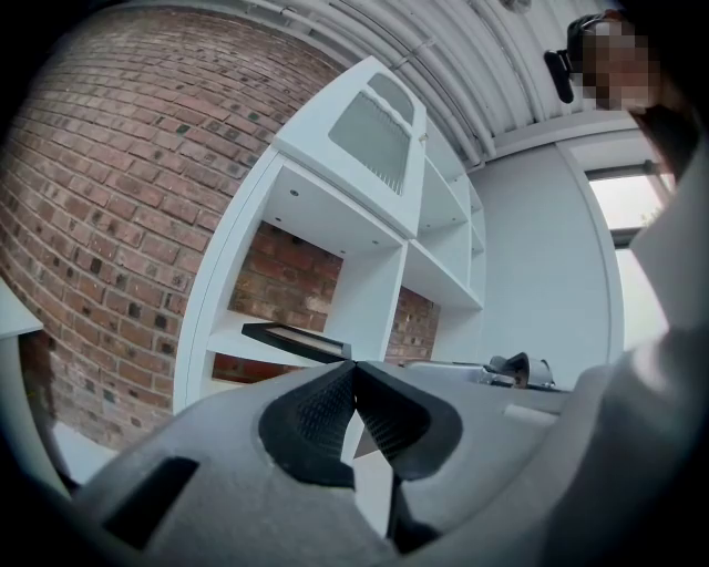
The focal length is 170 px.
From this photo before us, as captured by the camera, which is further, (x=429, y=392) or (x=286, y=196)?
(x=286, y=196)

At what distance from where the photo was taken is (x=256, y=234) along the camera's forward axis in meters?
0.43

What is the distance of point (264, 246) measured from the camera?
444mm

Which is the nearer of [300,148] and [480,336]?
[300,148]

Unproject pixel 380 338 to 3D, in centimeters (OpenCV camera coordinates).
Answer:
(4.7, 10.5, 29.6)

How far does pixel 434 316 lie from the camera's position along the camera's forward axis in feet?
3.25

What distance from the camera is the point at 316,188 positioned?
0.23 meters

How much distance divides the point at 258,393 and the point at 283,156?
0.26 meters

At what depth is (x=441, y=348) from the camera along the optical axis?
0.82 meters

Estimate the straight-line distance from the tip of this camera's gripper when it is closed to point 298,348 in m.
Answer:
0.12

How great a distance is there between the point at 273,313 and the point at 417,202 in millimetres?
479

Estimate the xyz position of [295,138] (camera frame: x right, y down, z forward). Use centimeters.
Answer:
(-8.1, -19.4, 18.0)

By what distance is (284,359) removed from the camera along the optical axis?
0.597ft

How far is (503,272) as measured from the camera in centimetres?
93.7

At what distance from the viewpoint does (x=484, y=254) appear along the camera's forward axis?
78.1cm

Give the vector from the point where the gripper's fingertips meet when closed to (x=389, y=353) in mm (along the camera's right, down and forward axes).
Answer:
(154, 288, 628)

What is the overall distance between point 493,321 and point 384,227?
1.11m

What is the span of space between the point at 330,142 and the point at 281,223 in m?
0.22

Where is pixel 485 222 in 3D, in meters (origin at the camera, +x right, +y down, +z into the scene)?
(1.070, -0.483, 1.122)

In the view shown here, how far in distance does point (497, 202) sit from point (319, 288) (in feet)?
5.14

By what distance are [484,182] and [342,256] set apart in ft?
5.47

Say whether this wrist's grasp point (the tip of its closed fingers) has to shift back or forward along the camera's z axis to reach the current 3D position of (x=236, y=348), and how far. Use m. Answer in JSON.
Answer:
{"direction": "forward", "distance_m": 0.043}

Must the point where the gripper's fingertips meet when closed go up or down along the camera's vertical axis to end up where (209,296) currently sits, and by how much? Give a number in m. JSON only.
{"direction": "up", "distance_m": 0.037}

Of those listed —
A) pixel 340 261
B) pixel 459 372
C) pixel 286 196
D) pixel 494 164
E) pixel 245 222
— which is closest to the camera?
pixel 459 372

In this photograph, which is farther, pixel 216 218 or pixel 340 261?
pixel 340 261

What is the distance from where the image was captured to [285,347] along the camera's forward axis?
0.20 metres

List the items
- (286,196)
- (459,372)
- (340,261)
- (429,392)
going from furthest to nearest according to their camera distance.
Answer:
(340,261) > (286,196) > (459,372) > (429,392)
